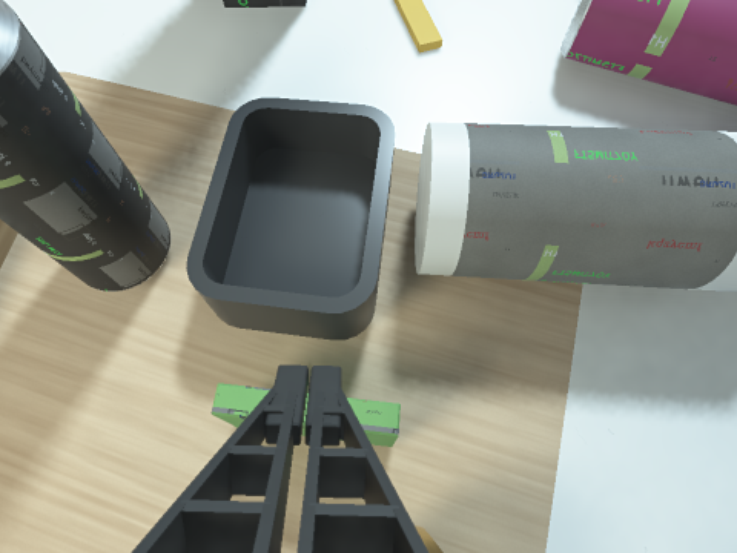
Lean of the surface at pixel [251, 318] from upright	0°
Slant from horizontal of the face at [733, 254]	61°
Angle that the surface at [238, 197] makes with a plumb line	2°
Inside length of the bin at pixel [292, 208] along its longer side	4 inches
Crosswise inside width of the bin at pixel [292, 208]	3 inches
